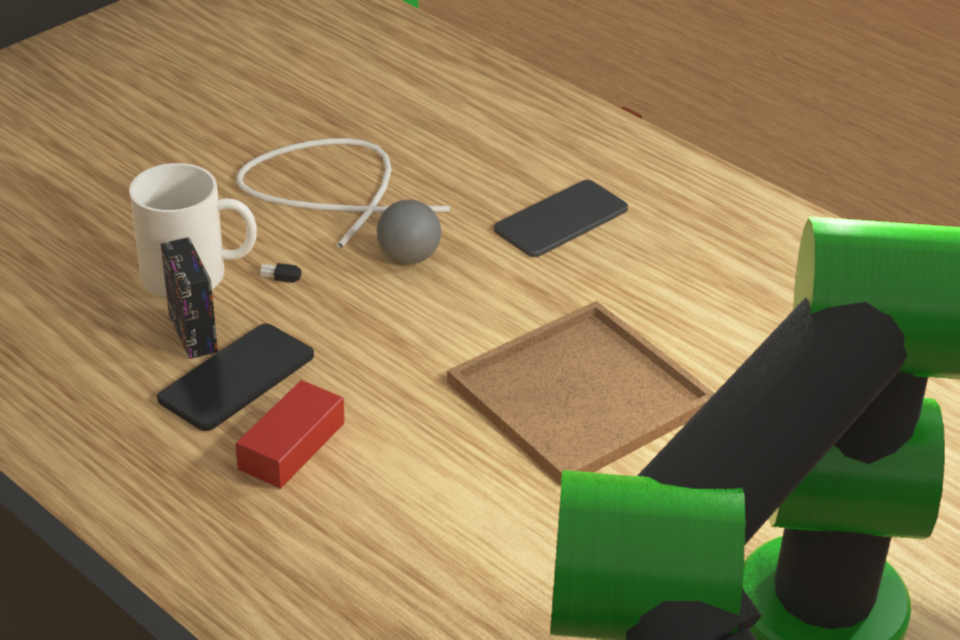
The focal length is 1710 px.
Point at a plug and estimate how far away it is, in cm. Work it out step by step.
Pixel: (282, 272)
Endpoints: (260, 270), (301, 274)
Size in the image = √((301 - 260)² + (274 - 270)²) = 41 px
Physical size ≈ 4.3 cm
Distance from the camera = focal length · physical size / size in the image = 1710 · 4.3 / 41 = 179.3 cm
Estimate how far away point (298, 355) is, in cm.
163.7
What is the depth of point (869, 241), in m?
1.17
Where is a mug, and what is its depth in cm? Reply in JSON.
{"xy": [182, 223], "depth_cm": 165.9}
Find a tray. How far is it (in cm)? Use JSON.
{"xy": [580, 391], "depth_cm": 161.3}
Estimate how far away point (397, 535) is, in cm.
146.6
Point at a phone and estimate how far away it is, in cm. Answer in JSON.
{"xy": [560, 218], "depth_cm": 182.4}
